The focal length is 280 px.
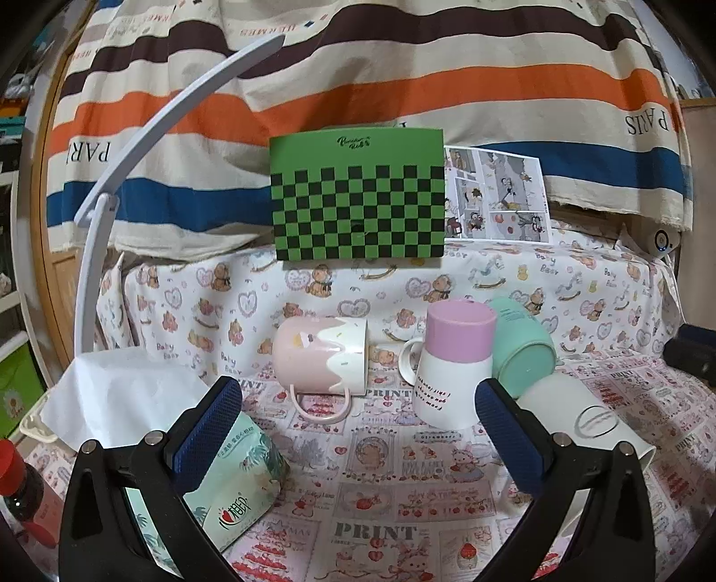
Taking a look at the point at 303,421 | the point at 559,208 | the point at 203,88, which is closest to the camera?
the point at 203,88

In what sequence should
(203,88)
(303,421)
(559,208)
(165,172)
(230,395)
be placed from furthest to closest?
(559,208) > (165,172) > (303,421) > (203,88) > (230,395)

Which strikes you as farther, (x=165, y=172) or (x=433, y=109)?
(x=433, y=109)

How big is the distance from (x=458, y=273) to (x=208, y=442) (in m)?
0.283

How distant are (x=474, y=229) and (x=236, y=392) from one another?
374 millimetres

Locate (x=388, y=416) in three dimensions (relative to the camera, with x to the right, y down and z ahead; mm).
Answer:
(32, 115, 253)

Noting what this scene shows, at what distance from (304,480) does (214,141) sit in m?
0.383

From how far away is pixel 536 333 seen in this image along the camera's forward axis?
0.233m

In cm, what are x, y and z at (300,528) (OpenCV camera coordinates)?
(-3.8, 15.5, 13.6)

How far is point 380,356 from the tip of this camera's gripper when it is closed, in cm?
20.9

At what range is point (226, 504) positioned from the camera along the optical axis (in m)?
0.119

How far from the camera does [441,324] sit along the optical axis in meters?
0.215

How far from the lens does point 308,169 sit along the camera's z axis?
0.246m

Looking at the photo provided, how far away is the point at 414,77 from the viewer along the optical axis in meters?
0.326

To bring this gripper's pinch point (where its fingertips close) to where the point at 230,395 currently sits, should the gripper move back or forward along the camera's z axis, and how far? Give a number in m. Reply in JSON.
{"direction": "back", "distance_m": 0.033}

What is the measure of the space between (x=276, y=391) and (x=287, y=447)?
0.301 ft

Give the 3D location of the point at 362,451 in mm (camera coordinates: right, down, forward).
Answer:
(5, 130, 211)

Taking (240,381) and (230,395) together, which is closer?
(230,395)

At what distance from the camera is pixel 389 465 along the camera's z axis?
0.194 m

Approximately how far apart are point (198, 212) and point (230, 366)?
0.690 ft

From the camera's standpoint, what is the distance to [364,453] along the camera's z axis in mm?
208

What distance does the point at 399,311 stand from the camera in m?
0.311

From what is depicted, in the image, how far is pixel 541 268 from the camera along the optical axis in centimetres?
28.3

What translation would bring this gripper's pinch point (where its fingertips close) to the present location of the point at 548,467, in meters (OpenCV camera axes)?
(0.053, 0.012, -0.079)

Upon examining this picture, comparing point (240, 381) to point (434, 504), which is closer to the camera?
point (434, 504)

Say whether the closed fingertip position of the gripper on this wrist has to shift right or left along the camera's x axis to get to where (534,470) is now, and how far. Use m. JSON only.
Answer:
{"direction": "right", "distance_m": 0.051}

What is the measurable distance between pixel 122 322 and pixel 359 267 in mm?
386
